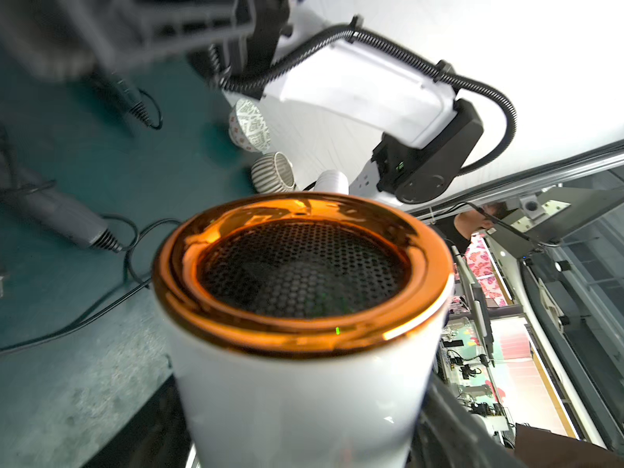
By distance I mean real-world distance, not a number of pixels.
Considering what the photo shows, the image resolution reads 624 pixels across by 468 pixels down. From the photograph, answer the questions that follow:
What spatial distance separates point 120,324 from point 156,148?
0.814 feet

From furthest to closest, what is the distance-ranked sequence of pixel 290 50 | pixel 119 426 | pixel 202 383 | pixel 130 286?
pixel 130 286 → pixel 119 426 → pixel 290 50 → pixel 202 383

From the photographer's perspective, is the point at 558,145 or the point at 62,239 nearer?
the point at 62,239

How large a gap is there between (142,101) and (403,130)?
0.355 meters

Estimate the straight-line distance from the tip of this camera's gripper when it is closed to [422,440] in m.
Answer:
0.041

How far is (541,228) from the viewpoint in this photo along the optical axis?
674 millimetres

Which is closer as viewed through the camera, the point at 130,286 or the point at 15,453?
the point at 15,453

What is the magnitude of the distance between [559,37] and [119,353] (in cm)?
88.9

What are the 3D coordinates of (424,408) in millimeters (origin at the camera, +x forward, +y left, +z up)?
(84, -34, -50)

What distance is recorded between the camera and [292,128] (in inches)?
27.81

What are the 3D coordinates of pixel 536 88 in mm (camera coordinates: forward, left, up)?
(589, -488, 299)

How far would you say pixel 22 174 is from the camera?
22.0 centimetres

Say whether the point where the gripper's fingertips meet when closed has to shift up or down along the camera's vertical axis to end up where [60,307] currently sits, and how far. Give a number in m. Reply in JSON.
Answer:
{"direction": "down", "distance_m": 0.022}

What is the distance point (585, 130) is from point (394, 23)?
50.9 cm

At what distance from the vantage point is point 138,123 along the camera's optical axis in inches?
14.97

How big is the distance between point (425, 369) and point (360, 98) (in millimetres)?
221

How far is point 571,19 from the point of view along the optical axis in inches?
20.10

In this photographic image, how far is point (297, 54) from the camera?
192mm

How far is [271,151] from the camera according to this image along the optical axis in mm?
755

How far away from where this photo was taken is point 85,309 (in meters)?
0.270

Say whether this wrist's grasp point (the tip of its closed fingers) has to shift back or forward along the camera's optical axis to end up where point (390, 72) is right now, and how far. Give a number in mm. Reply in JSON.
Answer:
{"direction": "forward", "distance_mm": 124}

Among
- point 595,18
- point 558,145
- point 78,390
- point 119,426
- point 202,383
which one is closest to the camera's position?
point 202,383

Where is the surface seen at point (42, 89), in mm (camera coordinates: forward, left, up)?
(282, 311, 156)

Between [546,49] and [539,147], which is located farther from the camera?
[539,147]

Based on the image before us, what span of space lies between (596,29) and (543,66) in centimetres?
8.5

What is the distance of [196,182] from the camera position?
0.454 m

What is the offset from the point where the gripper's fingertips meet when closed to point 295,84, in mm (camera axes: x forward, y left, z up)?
(115, 10, 162)
